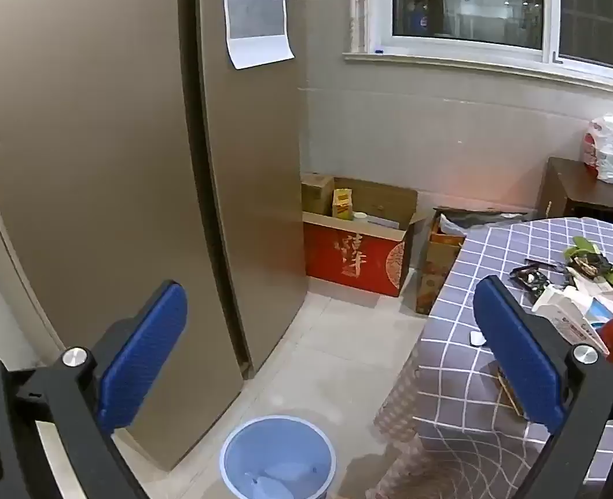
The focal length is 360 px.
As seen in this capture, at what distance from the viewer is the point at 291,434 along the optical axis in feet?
2.685

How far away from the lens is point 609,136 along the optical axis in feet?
2.655

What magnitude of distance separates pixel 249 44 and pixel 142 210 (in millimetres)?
464

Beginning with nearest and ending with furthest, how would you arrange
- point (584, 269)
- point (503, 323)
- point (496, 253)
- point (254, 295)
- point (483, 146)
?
1. point (503, 323)
2. point (584, 269)
3. point (496, 253)
4. point (254, 295)
5. point (483, 146)

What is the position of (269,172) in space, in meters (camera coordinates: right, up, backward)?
(-0.106, 0.214, -0.994)

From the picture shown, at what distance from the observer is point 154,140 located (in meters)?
0.582

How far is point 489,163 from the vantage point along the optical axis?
1.241 metres

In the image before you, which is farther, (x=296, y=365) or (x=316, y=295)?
(x=316, y=295)

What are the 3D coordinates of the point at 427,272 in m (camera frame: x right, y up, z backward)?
(0.448, -0.094, -1.289)

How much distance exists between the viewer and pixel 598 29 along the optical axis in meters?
0.828

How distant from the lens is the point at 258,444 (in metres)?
0.825

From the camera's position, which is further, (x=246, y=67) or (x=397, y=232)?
(x=397, y=232)

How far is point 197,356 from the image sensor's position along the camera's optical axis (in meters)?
0.857

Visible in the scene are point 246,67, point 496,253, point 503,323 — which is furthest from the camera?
point 246,67

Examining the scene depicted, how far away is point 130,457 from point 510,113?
69.86 inches

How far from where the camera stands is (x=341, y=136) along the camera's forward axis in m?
1.461

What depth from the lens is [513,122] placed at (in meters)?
1.115

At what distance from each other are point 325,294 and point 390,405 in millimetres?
987

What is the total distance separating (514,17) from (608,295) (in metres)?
1.251

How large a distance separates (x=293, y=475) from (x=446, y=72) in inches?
56.31

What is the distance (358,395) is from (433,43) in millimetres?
1353

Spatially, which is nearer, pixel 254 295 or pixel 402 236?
pixel 254 295

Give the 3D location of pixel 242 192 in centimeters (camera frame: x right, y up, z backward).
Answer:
(-16.1, 14.0, -88.4)
